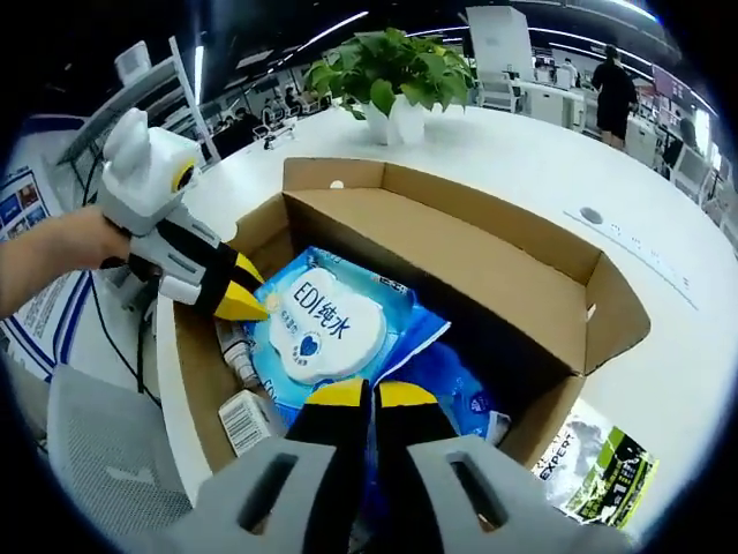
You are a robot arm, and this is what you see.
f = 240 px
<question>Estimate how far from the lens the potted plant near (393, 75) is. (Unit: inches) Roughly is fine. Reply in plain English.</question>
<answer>The potted plant near (393, 75) lies at roughly 15 in from the camera.</answer>
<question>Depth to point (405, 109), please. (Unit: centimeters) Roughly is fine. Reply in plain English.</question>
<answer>The z-distance from the camera to point (405, 109) is 45 cm.</answer>
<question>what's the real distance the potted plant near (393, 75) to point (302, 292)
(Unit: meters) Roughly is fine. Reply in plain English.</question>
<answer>The vector from the potted plant near (393, 75) to point (302, 292) has a length of 0.46 m.</answer>
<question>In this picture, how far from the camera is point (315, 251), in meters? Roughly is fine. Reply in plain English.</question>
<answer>In camera coordinates, point (315, 251) has a depth of 0.20 m.</answer>
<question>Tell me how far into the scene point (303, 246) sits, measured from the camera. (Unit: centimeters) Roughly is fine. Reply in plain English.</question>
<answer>Measured from the camera, point (303, 246) is 27 cm away.</answer>
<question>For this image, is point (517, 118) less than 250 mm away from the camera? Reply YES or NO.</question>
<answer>NO</answer>
